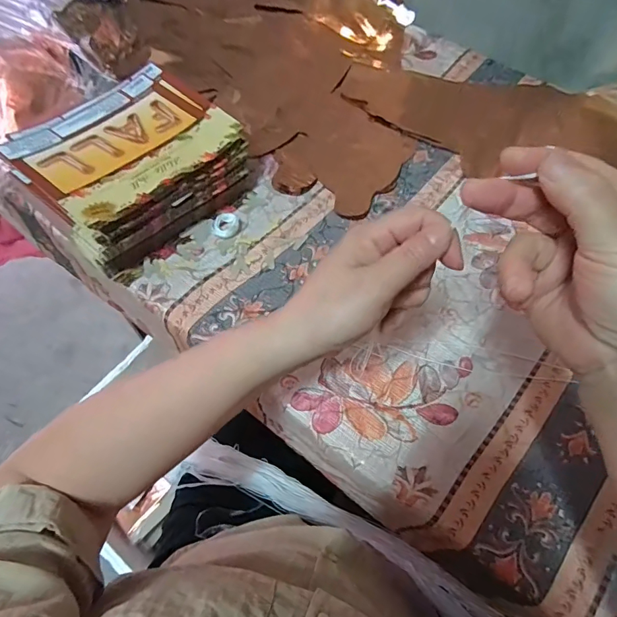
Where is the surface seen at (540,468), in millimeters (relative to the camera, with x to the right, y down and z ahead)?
(199, 140, 353)

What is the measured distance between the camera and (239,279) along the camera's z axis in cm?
45.9

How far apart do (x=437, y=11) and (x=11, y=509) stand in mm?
769

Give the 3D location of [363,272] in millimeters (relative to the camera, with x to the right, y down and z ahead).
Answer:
(31, -19, 249)

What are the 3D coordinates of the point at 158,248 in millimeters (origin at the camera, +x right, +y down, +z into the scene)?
(-162, -61, 465)

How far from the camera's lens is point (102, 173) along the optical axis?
446 millimetres

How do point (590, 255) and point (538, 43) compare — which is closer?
point (590, 255)

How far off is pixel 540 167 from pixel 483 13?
0.547 m

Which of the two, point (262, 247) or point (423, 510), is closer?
point (423, 510)

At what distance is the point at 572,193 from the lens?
0.649 feet

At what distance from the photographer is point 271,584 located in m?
0.271

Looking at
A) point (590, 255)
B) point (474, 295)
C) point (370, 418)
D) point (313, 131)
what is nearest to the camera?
point (590, 255)

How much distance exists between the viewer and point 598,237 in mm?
196

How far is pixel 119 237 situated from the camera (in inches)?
16.57

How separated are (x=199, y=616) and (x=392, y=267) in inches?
8.80

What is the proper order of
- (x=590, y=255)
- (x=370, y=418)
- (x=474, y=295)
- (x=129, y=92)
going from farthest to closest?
1. (x=129, y=92)
2. (x=474, y=295)
3. (x=370, y=418)
4. (x=590, y=255)

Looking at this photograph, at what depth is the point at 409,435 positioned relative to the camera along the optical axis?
14.42 inches

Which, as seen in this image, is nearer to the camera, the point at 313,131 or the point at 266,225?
the point at 266,225

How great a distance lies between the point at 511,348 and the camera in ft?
1.379

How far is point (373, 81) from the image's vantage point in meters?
0.643

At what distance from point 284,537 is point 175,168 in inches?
15.14

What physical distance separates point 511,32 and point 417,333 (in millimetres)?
466

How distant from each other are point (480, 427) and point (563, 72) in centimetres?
51.3
